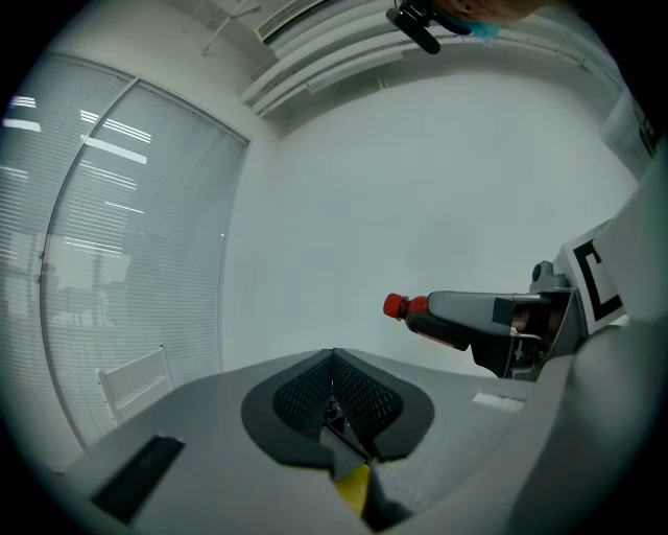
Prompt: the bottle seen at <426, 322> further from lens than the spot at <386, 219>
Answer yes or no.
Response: no

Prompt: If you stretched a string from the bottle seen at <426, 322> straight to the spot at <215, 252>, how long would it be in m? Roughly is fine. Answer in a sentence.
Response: The bottle seen at <426, 322> and the spot at <215, 252> sit about 1.23 meters from each other.

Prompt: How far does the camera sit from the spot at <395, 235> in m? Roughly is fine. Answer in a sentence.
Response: Relative to the camera, the spot at <395, 235> sits at a depth of 0.69 meters.

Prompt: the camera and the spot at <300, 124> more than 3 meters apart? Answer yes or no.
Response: no

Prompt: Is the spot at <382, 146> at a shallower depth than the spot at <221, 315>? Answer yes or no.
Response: yes

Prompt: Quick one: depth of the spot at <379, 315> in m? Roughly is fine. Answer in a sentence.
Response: Along the camera's viewing axis, the spot at <379, 315> is 0.66 meters out.

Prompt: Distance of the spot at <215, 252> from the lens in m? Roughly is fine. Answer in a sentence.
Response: From the viewpoint of this photo, the spot at <215, 252> is 0.94 meters away.

